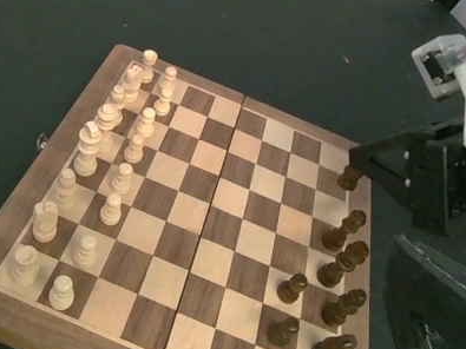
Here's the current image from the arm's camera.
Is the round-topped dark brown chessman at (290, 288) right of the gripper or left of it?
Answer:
right
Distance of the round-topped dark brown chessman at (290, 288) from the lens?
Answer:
33.3 centimeters
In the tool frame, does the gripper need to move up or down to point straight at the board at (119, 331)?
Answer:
down
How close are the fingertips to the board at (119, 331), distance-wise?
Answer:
23.6 centimeters
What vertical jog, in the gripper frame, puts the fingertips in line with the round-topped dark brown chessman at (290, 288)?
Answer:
down by 19.2 centimeters
